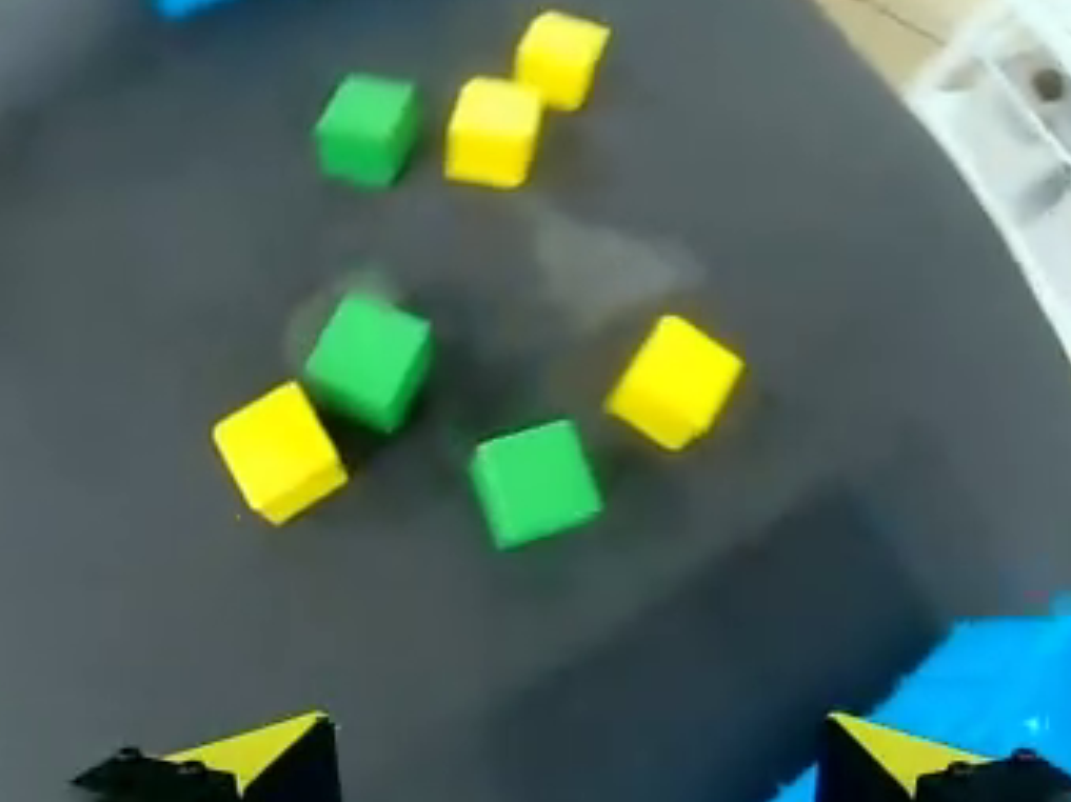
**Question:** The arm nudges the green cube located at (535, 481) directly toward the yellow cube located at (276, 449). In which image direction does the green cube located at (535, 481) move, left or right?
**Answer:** Left

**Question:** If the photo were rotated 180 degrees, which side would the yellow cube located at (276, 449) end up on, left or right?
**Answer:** Right

